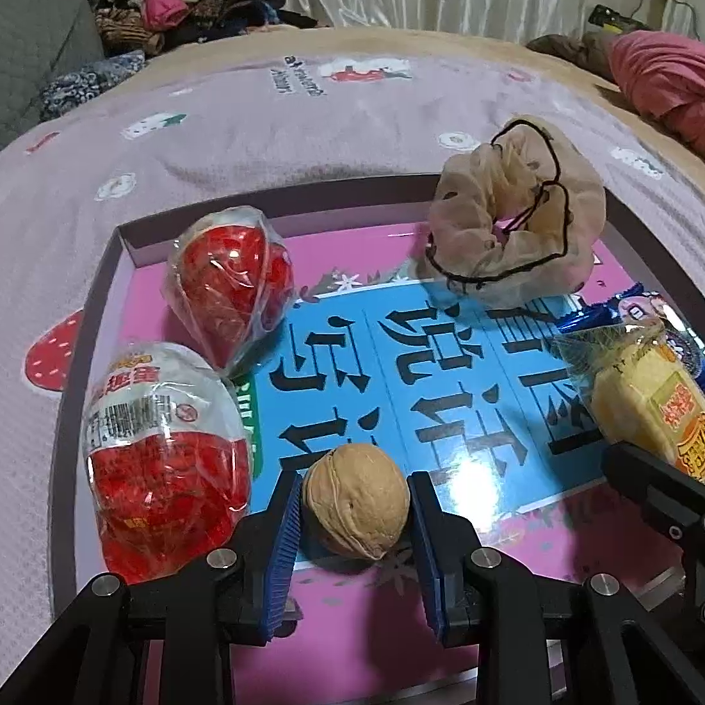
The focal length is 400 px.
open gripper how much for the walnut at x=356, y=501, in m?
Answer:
About 0.027 m.
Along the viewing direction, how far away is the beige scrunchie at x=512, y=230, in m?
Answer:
About 0.168 m.
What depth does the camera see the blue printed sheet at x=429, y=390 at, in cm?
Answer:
About 15.4 cm.
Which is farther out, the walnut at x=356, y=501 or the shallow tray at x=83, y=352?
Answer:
The shallow tray.
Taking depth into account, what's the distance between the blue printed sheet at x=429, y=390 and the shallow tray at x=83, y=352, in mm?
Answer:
About 144 mm.
